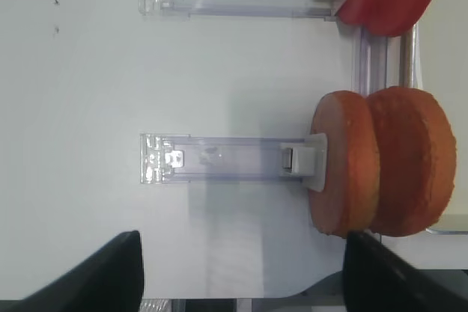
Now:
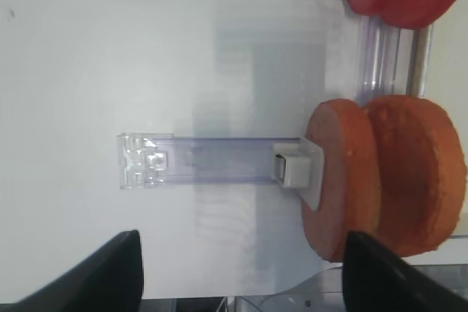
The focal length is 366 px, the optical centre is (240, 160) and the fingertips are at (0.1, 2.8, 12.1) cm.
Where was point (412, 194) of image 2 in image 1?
[409, 167]
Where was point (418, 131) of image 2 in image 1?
[409, 108]
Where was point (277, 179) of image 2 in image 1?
[285, 173]
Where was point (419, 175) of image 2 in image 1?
[413, 147]
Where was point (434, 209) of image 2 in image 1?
[429, 174]
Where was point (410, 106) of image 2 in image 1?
[401, 91]
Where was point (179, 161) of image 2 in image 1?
[194, 160]
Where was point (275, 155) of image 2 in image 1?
[282, 152]
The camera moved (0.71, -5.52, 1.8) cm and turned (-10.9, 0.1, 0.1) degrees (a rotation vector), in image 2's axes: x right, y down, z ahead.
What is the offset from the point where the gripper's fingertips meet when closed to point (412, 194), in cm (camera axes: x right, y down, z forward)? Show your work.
Match in image 1: (409, 167)
Lens distortion: small
Without the rotation = (409, 167) rotated by (10.9, -0.1, -0.1) degrees = (411, 96)
Disparity in y = 96 − 194 = -98 px
Pixels from centre = 96 − 160 = -64 px
Depth = (focal length × move down − pixels from centre × move ahead) ÷ disparity = (366 × (-5.52) − (-64) × 1.8) ÷ (-98) = (-2020.32 − (-115.2)) ÷ (-98) = -1905.12 ÷ (-98) = 19.4 cm
Right of the camera = (x − centre x) × depth ÷ focal length = (412 − 240) × 19.4 ÷ 366 = 9.1 cm
Down from the camera = (y − centre y) × depth ÷ focal length = (194 − 160) × 19.4 ÷ 366 = 1.8 cm
From the fingertips = (right, down, depth) − fingertips = (9.1, 1.8, 19.4) − (0.1, 2.8, 12.1) = (9.0, -1.0, 7.3) cm
Would the fingertips close on that exact spot? no
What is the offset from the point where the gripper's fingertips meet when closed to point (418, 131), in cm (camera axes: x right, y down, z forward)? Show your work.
Match in image 1: (409, 108)
Lens distortion: small
Without the rotation = (409, 108) rotated by (10.9, -0.1, -0.1) degrees = (416, 34)
Disparity in y = 34 − 131 = -97 px
Pixels from centre = 34 − 160 = -126 px
Depth = (focal length × move down − pixels from centre × move ahead) ÷ disparity = (366 × (-5.52) − (-126) × 1.8) ÷ (-97) = (-2020.32 − (-226.8)) ÷ (-97) = -1793.52 ÷ (-97) = 18.5 cm
Right of the camera = (x − centre x) × depth ÷ focal length = (418 − 240) × 18.5 ÷ 366 = 9.0 cm
Down from the camera = (y − centre y) × depth ÷ focal length = (131 − 160) × 18.5 ÷ 366 = -1.5 cm
From the fingertips = (right, down, depth) − fingertips = (9.0, -1.5, 18.5) − (0.1, 2.8, 12.1) = (8.9, -4.3, 6.4) cm
Would the fingertips close on that exact spot? no
